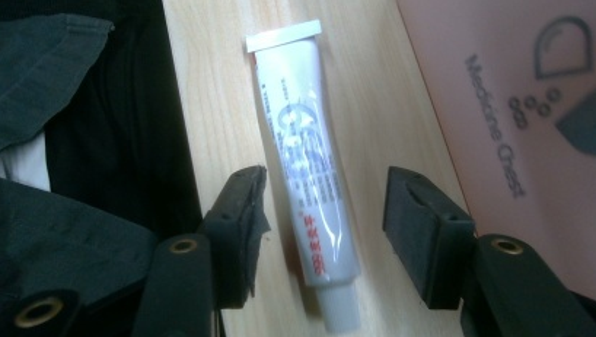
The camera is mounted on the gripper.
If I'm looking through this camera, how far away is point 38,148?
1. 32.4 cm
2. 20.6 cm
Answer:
2
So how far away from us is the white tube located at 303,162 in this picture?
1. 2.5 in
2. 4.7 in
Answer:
2
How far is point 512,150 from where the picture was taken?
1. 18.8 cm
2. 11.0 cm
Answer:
2
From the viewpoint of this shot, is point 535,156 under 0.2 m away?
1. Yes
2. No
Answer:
1
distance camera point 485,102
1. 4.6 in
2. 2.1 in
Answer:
1
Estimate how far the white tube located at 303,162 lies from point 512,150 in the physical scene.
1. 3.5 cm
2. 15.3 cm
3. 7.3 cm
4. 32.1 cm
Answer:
3
